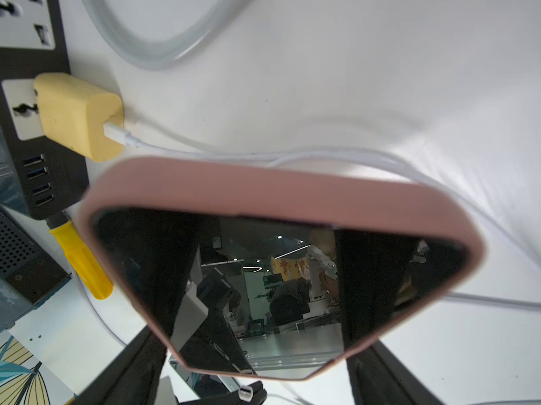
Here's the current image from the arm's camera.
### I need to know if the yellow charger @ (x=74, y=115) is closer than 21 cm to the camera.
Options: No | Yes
Yes

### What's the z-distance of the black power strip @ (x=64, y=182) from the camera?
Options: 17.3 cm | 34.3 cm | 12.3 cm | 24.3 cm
17.3 cm

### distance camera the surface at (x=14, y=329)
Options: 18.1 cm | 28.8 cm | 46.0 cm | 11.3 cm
46.0 cm

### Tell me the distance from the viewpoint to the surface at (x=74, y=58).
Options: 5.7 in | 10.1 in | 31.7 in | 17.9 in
5.7 in

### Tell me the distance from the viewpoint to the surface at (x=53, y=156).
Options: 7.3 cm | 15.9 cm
15.9 cm

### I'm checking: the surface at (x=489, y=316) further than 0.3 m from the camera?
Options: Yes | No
No

